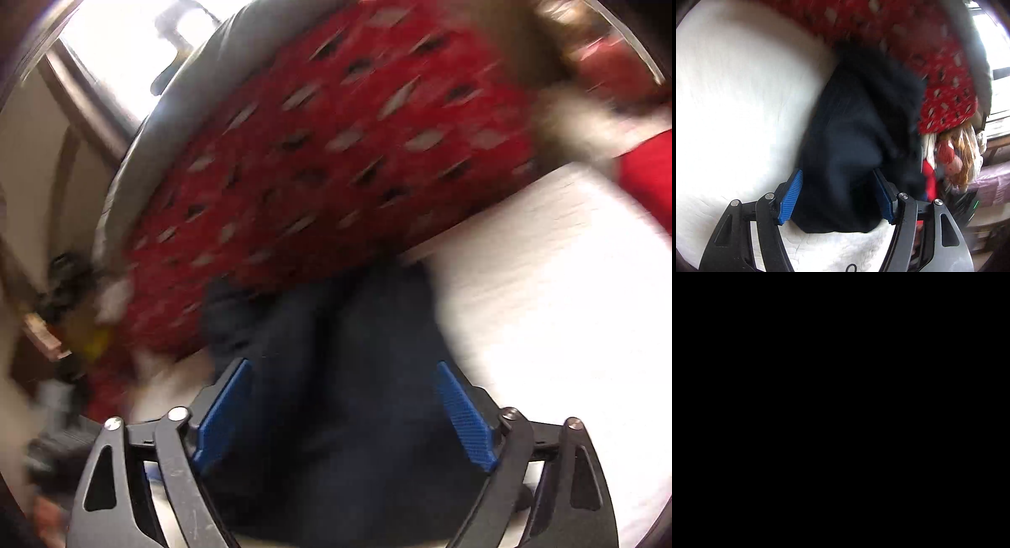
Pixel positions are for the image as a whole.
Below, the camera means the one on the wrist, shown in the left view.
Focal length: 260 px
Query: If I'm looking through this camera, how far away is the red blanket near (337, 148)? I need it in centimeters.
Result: 27.0 cm
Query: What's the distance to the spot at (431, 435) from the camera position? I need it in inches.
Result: 5.3 in
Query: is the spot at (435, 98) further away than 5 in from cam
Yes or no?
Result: yes
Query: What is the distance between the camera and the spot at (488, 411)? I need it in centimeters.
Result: 7.0 cm
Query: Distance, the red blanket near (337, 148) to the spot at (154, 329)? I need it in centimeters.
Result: 56.9 cm
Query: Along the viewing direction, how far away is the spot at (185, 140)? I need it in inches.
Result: 9.9 in
